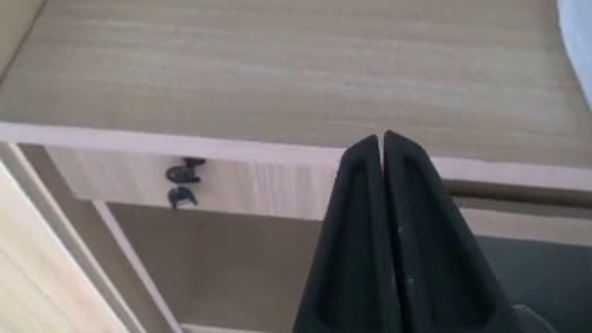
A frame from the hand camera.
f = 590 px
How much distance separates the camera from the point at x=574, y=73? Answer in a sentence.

From where the picture was taken, the point at x=574, y=73 is about 54 cm away.

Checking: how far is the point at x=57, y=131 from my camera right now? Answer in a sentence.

Looking through the camera, the point at x=57, y=131 is about 52 cm away.

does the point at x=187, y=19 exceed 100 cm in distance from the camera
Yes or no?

no

